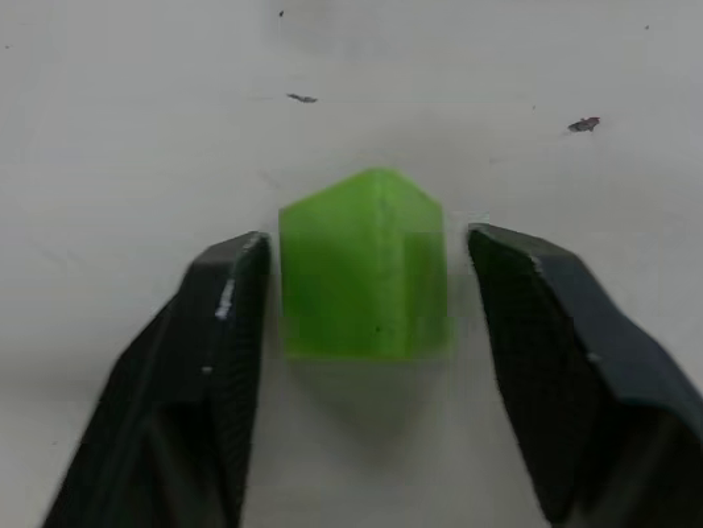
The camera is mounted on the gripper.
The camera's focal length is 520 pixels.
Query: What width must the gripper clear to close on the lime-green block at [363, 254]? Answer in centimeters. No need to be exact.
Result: I'd estimate 3 centimeters.
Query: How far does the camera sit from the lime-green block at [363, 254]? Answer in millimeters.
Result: It's 86 millimeters away.
